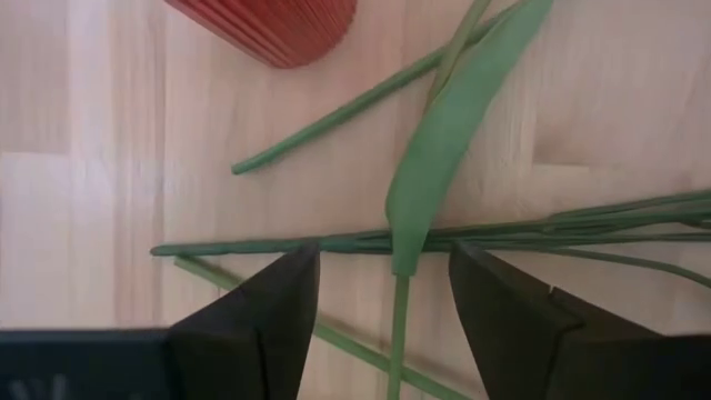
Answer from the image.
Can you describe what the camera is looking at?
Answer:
Several green stems, one with a long leaf-like blade, lie across a light wooden surface. Part of a ridged red object shows at the top, and two dark gripper fingers reach in from the bottom.
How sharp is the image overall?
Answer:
The image is somewhat soft, without much crisp fine detail.
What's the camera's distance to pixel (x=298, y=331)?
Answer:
Around 78 mm.
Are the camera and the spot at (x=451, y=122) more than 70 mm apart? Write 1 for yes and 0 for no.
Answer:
1
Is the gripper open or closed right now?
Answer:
The gripper is open, with a clear gap between its two fingers.
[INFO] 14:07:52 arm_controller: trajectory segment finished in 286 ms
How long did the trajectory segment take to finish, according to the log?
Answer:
The trajectory segment finished in 286 ms.
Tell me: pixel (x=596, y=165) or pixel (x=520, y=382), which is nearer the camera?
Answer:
Going with pixel (x=520, y=382).
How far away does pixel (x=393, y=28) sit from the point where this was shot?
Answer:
Somewhere near 124 mm.
